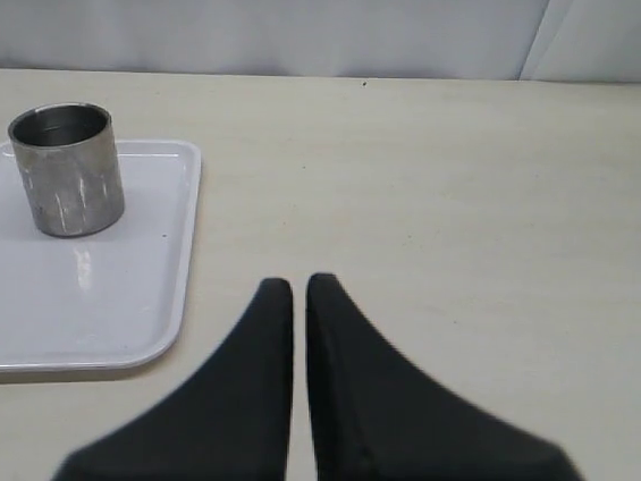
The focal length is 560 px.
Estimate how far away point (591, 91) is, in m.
0.71
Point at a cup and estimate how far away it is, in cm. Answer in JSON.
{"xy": [65, 151], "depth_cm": 39.7}
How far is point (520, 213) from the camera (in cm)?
48.6
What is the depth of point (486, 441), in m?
0.06
